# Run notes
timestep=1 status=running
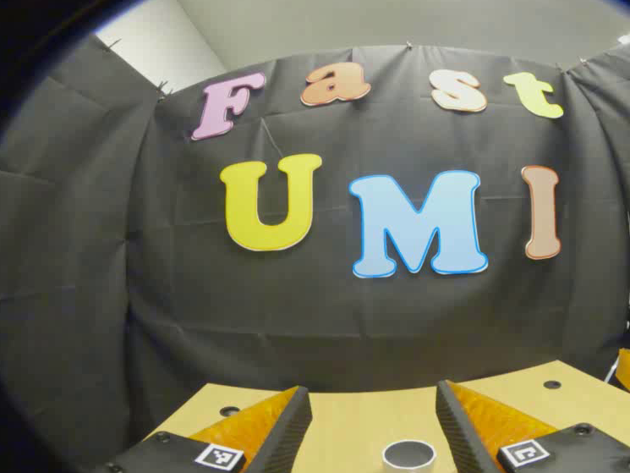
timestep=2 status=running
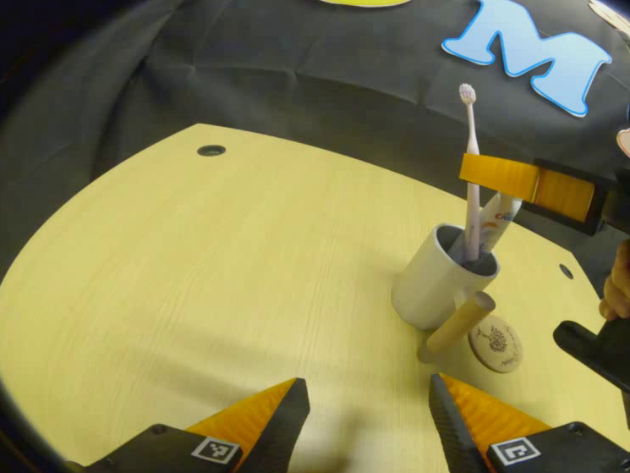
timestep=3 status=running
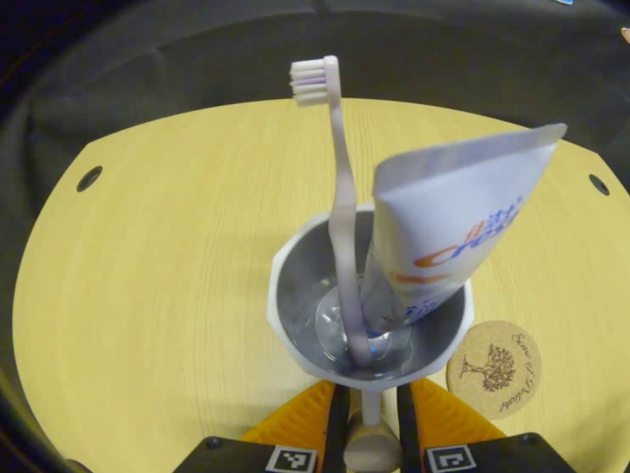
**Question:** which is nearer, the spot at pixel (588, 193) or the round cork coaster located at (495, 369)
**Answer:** The round cork coaster located at (495, 369).

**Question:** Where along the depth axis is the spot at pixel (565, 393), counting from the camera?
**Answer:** 12.9cm.

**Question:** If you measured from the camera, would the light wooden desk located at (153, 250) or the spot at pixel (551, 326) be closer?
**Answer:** The spot at pixel (551, 326).

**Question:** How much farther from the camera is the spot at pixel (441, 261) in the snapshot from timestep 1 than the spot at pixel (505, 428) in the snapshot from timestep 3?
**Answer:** 43.8cm.

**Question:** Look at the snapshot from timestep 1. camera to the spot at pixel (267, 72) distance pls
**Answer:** 75.3cm.

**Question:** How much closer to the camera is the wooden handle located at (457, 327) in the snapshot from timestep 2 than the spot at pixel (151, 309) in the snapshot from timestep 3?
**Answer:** 3.0cm.

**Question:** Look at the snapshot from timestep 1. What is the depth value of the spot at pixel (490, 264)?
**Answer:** 54.4cm.

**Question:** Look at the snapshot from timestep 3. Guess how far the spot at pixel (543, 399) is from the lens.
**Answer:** 13.3cm.

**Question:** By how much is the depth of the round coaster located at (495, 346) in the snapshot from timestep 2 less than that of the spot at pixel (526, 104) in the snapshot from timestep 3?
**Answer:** 8.7cm.

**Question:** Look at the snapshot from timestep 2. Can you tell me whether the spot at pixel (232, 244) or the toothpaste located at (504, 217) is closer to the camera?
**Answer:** The toothpaste located at (504, 217).

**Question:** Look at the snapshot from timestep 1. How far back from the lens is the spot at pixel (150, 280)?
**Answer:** 73.3cm.

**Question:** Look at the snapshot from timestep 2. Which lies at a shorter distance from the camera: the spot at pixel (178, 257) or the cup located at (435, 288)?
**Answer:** The cup located at (435, 288).

